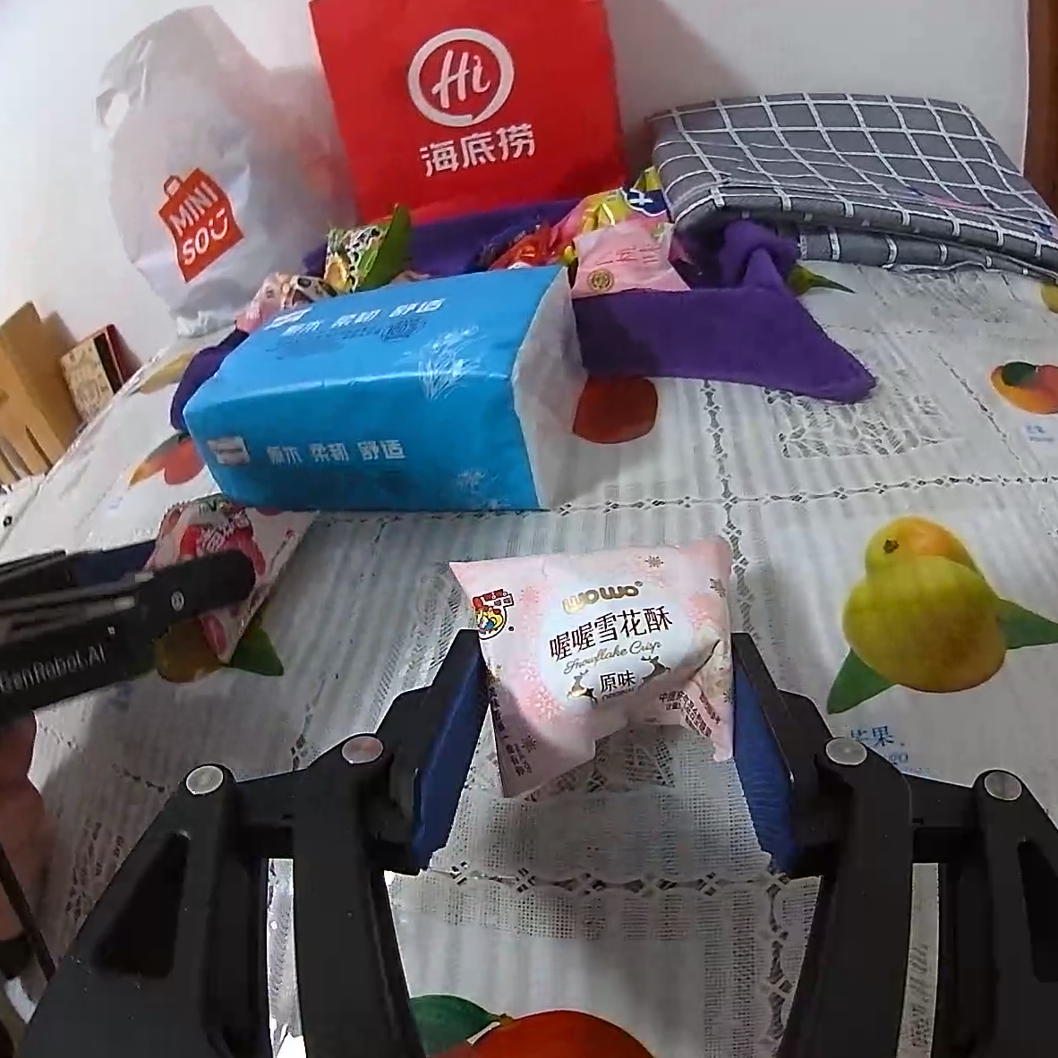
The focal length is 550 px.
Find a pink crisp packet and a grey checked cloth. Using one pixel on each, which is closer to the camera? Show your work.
Pink crisp packet: pixel (595, 644), depth ~ 10.2 cm
Grey checked cloth: pixel (859, 179), depth ~ 32.4 cm
Comparison: 10.2 < 32.4
Closer to the camera: pink crisp packet
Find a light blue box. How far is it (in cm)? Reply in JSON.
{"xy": [412, 396], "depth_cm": 16.2}
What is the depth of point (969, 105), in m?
0.359
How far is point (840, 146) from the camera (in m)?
0.368
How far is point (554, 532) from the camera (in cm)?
18.0
